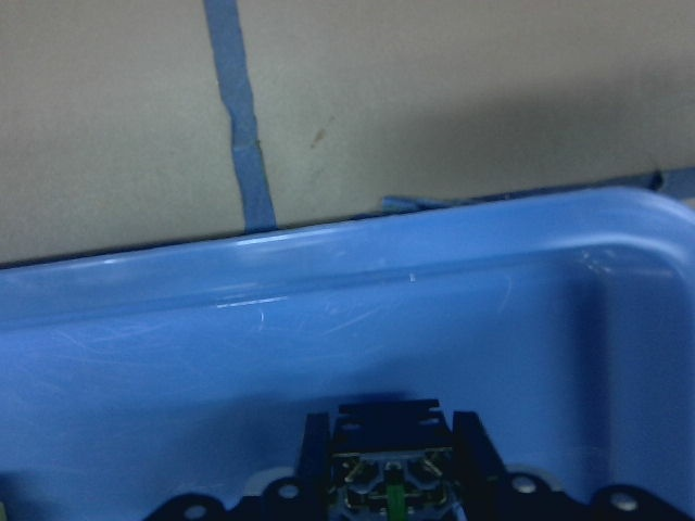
The camera is separated from the point at (656, 319) by 146 mm.
The point at (160, 469) lies at roughly 176 mm from the camera.
Seen from the camera, the point at (598, 308) lies at a depth of 159 mm.
The distance of the point at (508, 127) from the point at (277, 409) is about 117 mm.
The point at (508, 127) lies at roughly 151 mm from the camera.
The range from the camera to the point at (184, 331) is 165 mm.
The range from the camera to the point at (62, 344) is 167 mm.
The camera sees the point at (277, 409) at a depth of 170 mm.
